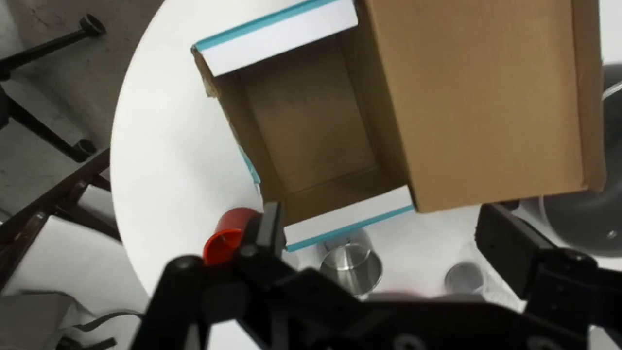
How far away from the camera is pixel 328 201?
16.77 inches

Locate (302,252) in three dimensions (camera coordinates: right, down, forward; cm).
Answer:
(-1.4, 12.5, 58.0)

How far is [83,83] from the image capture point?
1.192m

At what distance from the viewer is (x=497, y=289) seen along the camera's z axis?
1.764ft

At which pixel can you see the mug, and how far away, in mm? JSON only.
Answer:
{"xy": [222, 247], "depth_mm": 536}

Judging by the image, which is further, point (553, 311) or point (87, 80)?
point (87, 80)

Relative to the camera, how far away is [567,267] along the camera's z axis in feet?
0.365

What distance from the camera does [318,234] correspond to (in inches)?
15.23

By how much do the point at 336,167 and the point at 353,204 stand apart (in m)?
0.159

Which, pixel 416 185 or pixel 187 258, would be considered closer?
pixel 187 258

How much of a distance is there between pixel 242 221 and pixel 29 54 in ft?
3.198

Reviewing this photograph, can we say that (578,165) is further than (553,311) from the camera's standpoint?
Yes

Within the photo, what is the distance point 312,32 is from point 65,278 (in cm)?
78.2

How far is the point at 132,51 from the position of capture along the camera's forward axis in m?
1.161

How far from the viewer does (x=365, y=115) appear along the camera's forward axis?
47.4 centimetres

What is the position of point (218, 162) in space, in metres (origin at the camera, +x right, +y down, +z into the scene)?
(-0.136, -0.019, 0.524)

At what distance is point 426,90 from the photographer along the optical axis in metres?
0.315

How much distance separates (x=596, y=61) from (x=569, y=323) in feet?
0.923
